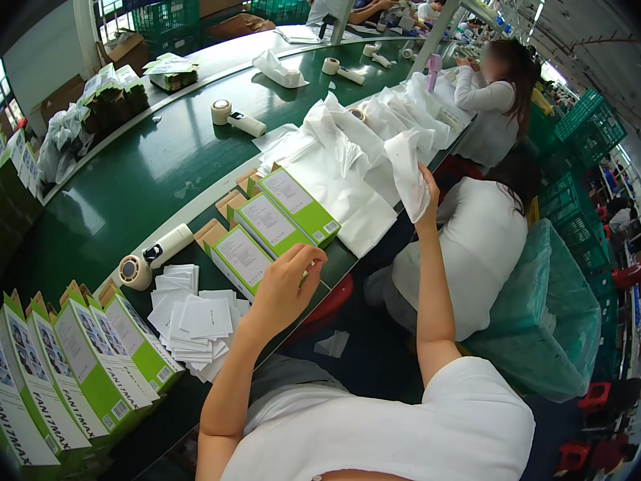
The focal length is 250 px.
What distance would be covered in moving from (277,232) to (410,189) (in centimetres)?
25.7

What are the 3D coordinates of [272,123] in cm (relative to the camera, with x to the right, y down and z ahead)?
(-13.3, -32.4, 62.5)

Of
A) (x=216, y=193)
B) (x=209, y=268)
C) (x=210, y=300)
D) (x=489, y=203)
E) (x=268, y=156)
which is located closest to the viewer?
(x=210, y=300)

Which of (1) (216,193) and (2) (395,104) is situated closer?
(1) (216,193)

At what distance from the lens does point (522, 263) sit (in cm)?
64.9

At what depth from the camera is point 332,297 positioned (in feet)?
2.65

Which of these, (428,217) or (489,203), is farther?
(489,203)

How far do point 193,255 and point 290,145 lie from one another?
13.27 inches

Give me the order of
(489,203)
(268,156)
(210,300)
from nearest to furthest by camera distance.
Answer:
(210,300)
(268,156)
(489,203)

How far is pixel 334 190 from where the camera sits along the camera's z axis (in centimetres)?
53.0

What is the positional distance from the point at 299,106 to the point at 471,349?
1.01 meters

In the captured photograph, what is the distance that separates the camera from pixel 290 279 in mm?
277

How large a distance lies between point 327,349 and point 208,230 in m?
0.86

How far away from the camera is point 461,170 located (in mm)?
1185

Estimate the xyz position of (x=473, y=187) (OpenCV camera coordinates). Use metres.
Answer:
(0.499, -0.178, 0.688)

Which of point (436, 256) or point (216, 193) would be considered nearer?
point (436, 256)

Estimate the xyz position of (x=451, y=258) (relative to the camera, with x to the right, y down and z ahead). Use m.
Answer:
(0.334, 0.043, 0.565)

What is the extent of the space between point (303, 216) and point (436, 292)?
27.6 cm

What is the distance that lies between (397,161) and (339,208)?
0.509 ft

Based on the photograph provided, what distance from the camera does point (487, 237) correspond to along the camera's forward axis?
54.4 cm

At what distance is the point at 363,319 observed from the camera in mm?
1147

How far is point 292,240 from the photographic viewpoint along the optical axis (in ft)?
1.37

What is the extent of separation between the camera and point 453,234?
23.56 inches
